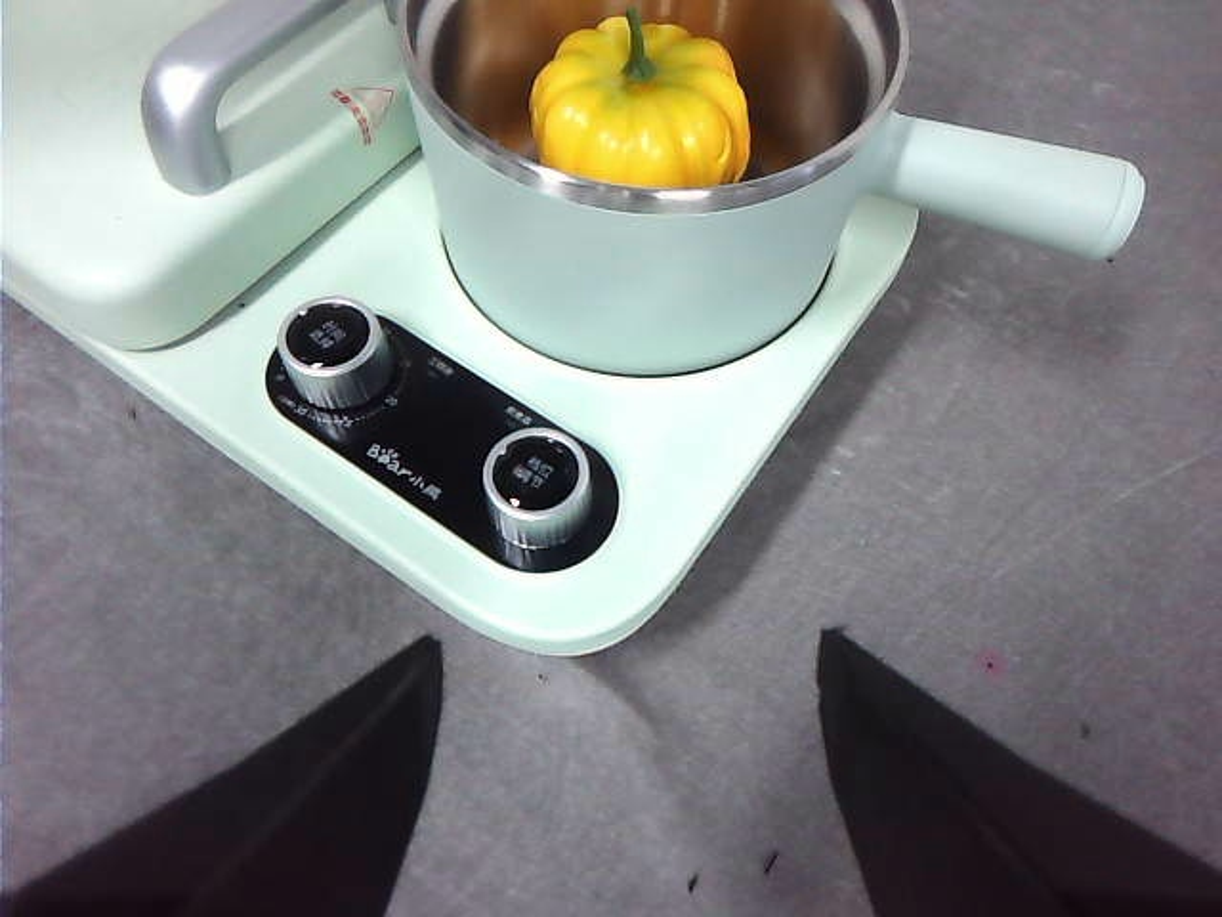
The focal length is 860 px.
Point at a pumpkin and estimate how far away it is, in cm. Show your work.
Pixel: (638, 106)
Edge pixels: (529, 102), (745, 102)
Size in the image = 745 - 529 = 216 px
Actual size: about 7.8 cm
Distance from the camera = focal length * actual size / size in the image = 860 * 7.8 / 216 = 31.1 cm
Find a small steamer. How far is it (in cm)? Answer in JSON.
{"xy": [652, 266], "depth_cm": 25.4}
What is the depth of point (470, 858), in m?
0.277
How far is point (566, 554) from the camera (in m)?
0.268
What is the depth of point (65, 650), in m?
0.304
